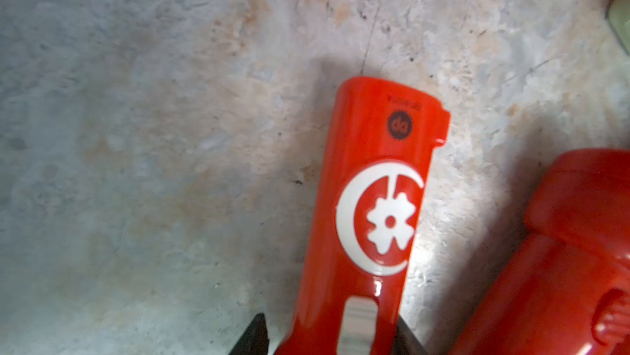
Looking at this frame, should the TCP go left to align with the white moon badge? Return a boolean.
=> False
Figure out if the end effector must move up or down in its own image frame to point at the white moon badge.
=> Up
